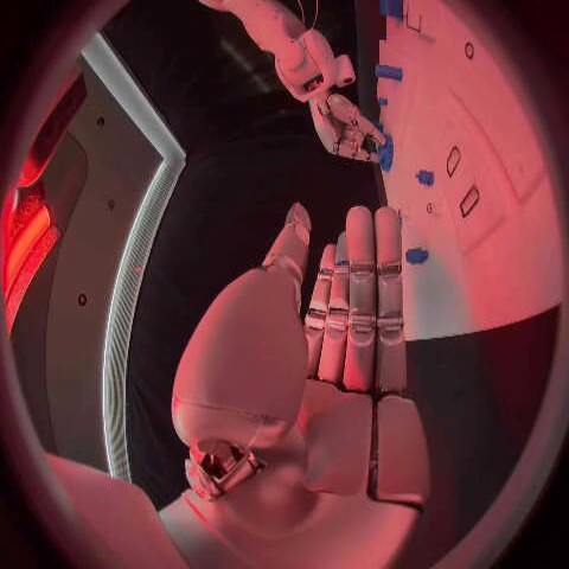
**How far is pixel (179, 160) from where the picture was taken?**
roughly 109.1 cm

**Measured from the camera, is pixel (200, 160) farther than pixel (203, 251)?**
yes

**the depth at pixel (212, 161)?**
roughly 97.7 cm

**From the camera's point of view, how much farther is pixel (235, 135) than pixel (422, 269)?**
roughly 83.5 cm

